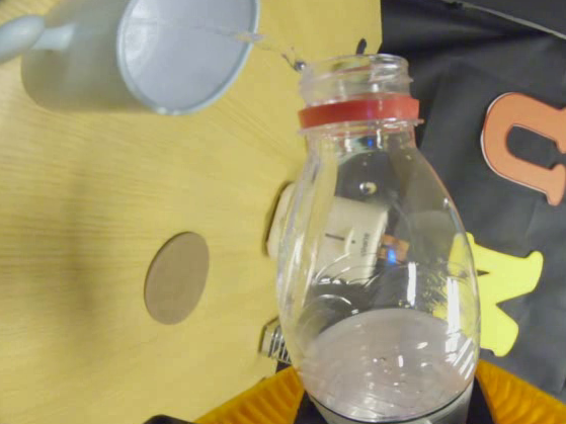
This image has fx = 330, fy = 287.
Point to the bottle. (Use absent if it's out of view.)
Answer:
(x=380, y=261)
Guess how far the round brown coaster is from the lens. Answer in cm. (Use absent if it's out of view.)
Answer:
36 cm
